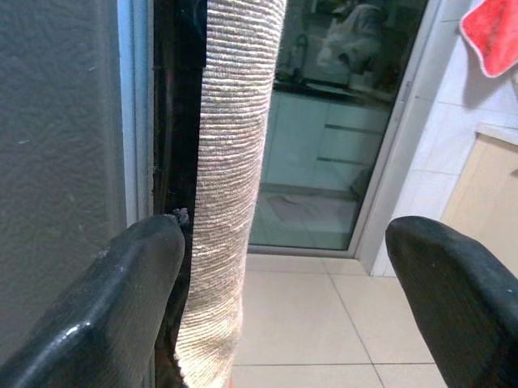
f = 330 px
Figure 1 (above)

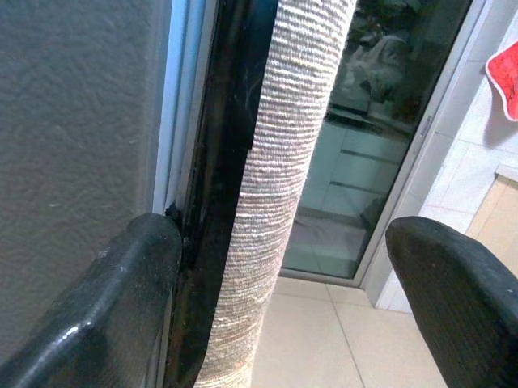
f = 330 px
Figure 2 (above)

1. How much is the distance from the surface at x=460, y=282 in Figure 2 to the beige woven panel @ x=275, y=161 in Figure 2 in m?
0.051
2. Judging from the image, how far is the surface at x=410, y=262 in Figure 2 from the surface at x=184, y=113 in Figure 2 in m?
0.071
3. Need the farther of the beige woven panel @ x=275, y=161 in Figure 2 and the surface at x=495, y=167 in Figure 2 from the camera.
surface at x=495, y=167 in Figure 2
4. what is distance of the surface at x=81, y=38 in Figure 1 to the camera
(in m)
0.084
